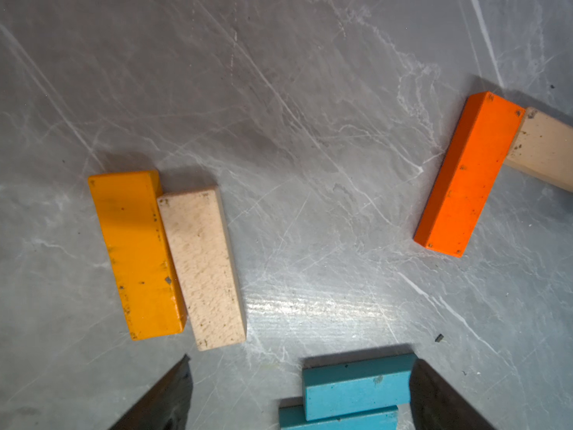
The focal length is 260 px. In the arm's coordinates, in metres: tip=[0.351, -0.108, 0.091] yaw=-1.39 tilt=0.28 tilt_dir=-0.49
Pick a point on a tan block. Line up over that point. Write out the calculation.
Tan block: at (201, 268)
Spot straight below the gripper: (282, 280)
Offset right in the image ~ -0.046 m
Offset up in the image ~ 0.017 m
Image right, in the arm's axes = (cos(yaw), sin(yaw)) = (cos(-1.39), sin(-1.39)) = (0.180, -0.984)
Image up, in the arm's axes = (-sin(yaw), cos(yaw)) = (0.984, 0.180)
Move = offset right * image right + offset up * image up = -0.046 * (0.180, -0.984) + 0.017 * (0.984, 0.180) = (0.008, 0.048) m
Target = tip + move = (0.351, -0.108) + (0.008, 0.048) = (0.359, -0.060) m
Distance to move = sqrt(0.008**2 + 0.048**2) = 0.049 m
Lined up to begin with (within 0.02 m)? 0.049 >= 0.02, so no
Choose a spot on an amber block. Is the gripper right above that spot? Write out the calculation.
Amber block: at (135, 256)
Spot straight below the gripper: (282, 280)
Offset right in the image ~ -0.078 m
Offset up in the image ~ 0.025 m
Image right, in the arm's axes = (cos(yaw), sin(yaw)) = (cos(-1.39), sin(-1.39)) = (0.180, -0.984)
Image up, in the arm's axes = (-sin(yaw), cos(yaw)) = (0.984, 0.180)
Move = offset right * image right + offset up * image up = -0.078 * (0.180, -0.984) + 0.025 * (0.984, 0.180) = (0.011, 0.081) m
Target = tip + move = (0.351, -0.108) + (0.011, 0.081) = (0.362, -0.027) m
Distance to move = sqrt(0.011**2 + 0.081**2) = 0.082 m
Lined up (within 0.02 m)? 0.082 >= 0.02, so no
